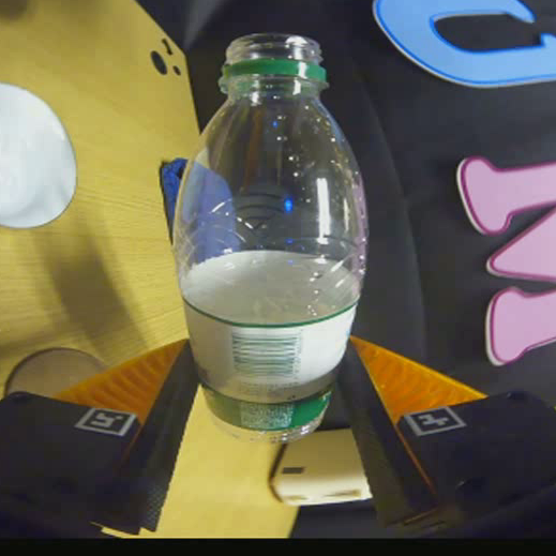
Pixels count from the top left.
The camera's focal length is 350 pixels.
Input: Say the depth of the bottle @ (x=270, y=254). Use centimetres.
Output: 10 cm
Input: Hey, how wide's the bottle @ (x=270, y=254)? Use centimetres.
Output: 6 cm
